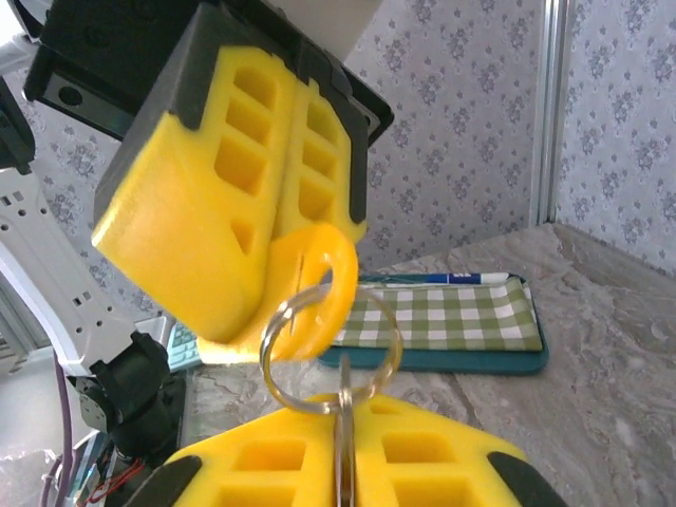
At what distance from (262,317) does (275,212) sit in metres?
0.021

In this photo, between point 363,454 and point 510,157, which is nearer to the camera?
point 363,454

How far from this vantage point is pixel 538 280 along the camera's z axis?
0.665 metres

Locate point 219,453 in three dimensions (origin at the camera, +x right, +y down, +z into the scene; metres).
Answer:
(-0.019, 0.032, 0.065)

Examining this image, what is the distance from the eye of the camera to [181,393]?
1.814 ft

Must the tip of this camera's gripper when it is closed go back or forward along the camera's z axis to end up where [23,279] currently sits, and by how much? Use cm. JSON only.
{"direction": "forward", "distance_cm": 27.7}

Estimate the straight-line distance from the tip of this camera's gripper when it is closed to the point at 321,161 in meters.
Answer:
0.059

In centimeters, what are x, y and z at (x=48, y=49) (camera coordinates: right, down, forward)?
(-7.9, -5.6, 11.1)

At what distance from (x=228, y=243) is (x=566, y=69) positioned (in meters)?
0.858

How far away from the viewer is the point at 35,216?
375 millimetres

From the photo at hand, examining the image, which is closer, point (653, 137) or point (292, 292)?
point (292, 292)

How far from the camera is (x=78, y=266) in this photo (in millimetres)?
406

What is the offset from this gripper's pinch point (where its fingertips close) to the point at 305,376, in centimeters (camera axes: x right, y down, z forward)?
(-4.6, 13.0, 46.2)

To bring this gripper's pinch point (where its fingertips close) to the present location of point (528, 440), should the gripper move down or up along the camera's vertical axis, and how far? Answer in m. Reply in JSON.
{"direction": "down", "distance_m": 0.157}

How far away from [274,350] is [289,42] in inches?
3.44

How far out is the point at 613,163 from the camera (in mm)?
693

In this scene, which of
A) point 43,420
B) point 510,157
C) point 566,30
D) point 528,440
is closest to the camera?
point 528,440

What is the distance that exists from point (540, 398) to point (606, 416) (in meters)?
0.064

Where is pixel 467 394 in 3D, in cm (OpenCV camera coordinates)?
(15.1, 16.6, 48.5)

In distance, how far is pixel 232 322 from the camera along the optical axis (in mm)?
73

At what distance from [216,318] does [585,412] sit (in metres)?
0.491

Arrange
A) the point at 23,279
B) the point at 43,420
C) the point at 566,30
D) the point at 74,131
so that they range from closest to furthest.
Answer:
the point at 23,279 → the point at 43,420 → the point at 74,131 → the point at 566,30

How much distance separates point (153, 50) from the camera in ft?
0.363

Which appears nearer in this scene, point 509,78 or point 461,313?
point 461,313

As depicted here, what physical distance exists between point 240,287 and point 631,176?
0.787 meters

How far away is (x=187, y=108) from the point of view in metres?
0.074

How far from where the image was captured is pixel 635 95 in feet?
2.056
